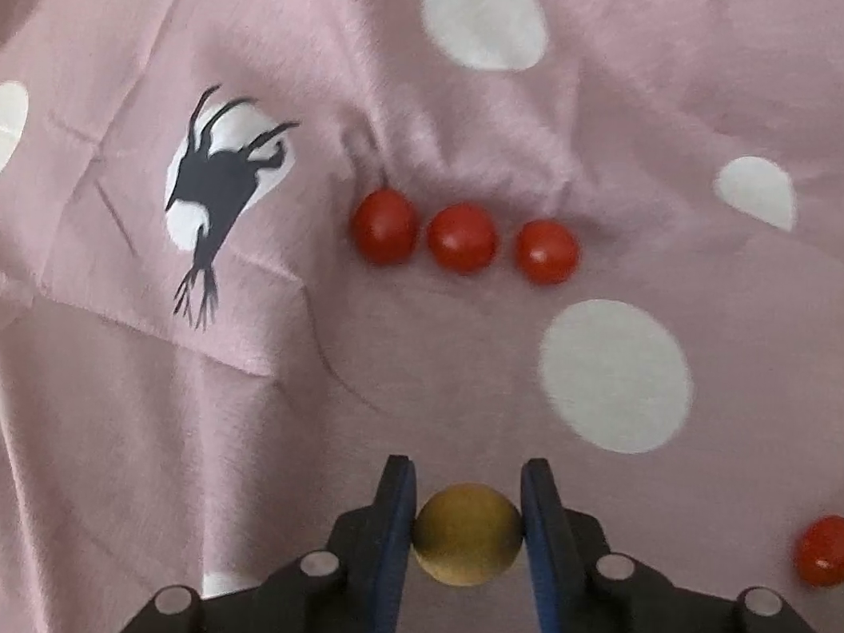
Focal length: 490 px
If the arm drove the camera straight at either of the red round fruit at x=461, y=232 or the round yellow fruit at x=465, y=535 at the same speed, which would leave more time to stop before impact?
The red round fruit
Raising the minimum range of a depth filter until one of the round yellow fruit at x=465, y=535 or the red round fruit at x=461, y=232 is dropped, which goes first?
The round yellow fruit
